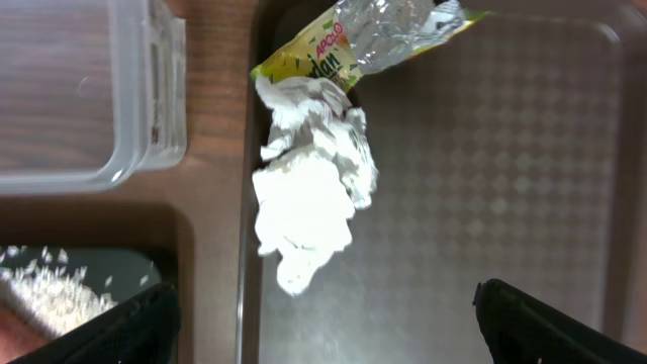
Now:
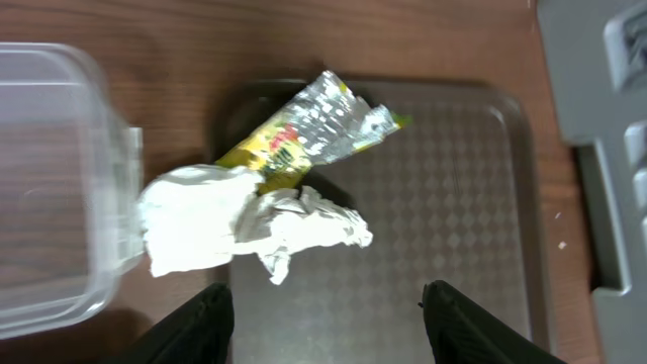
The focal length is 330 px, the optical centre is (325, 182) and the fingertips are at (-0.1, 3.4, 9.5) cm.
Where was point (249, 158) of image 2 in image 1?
[294, 63]
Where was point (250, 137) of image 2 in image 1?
[296, 38]
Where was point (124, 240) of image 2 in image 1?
[158, 125]
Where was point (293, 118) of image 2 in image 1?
[344, 19]
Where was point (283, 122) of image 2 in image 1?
[333, 23]
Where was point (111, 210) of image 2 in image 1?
[147, 93]
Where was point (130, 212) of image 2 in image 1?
[171, 105]
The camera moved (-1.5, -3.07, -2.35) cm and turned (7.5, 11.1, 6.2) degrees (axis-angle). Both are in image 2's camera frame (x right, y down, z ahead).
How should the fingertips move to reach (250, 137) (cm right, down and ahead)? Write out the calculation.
Match in image 1: (296, 38)
Lens distortion: small
Without the rotation = (296, 38) rotated by (-7.5, -11.1, -6.2) degrees = (219, 90)
Shift in y = 90 − 137 = -47 px
Pixels from centre = 90 − 182 = -92 px
Depth = (focal length × move down − pixels from centre × move ahead) / shift = (330 × (-3.07) − (-92) × (-2.35)) / (-47) = (-1013.1 − 216.2) / (-47) = -1229.3 / (-47) = 26.2 cm
Right of the camera = (x − centre x) × depth / focal length = (250 − 325) × 26.2 / 330 = -6.0 cm
Down from the camera = (y − centre y) × depth / focal length = (137 − 182) × 26.2 / 330 = -3.6 cm
Offset = (right, down, depth) − fingertips = (-6.0, -3.6, 26.2) − (-0.1, 3.4, 9.5) = (-5.9, -7.0, 16.7) cm
Between the fingers? no
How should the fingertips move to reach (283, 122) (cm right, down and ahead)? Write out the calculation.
Match in image 1: (333, 23)
Lens distortion: small
Without the rotation = (333, 23) rotated by (-7.5, -11.1, -6.2) degrees = (255, 74)
Shift in y = 74 − 122 = -48 px
Pixels from centre = 74 − 182 = -108 px
Depth = (focal length × move down − pixels from centre × move ahead) / shift = (330 × (-3.07) − (-108) × (-2.35)) / (-48) = (-1013.1 − 253.8) / (-48) = -1266.9 / (-48) = 26.4 cm
Right of the camera = (x − centre x) × depth / focal length = (283 − 325) × 26.4 / 330 = -3.4 cm
Down from the camera = (y − centre y) × depth / focal length = (122 − 182) × 26.4 / 330 = -4.8 cm
Offset = (right, down, depth) − fingertips = (-3.4, -4.8, 26.4) − (-0.1, 3.4, 9.5) = (-3.3, -8.2, 16.9) cm
Between the fingers? no
